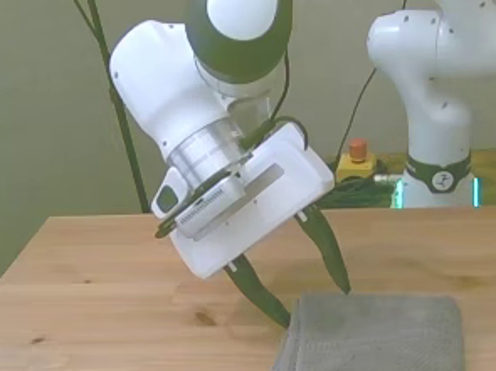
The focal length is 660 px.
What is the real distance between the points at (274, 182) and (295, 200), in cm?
2.8
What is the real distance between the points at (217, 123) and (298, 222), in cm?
13.1
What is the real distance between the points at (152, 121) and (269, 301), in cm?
22.8
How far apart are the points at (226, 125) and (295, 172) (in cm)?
9.1
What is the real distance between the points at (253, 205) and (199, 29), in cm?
18.3
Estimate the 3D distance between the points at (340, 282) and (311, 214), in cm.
7.8
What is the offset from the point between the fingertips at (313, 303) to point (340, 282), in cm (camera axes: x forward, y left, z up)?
-3.1, -3.0, 2.3
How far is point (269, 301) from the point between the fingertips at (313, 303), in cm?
5.0
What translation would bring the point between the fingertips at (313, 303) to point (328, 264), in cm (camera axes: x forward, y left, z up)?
-3.3, -1.7, 4.3
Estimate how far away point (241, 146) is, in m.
0.690
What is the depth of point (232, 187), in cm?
69.8
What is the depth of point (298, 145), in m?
0.671
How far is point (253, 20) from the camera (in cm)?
60.0
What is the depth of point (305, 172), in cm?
66.5
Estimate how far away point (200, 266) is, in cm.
74.2
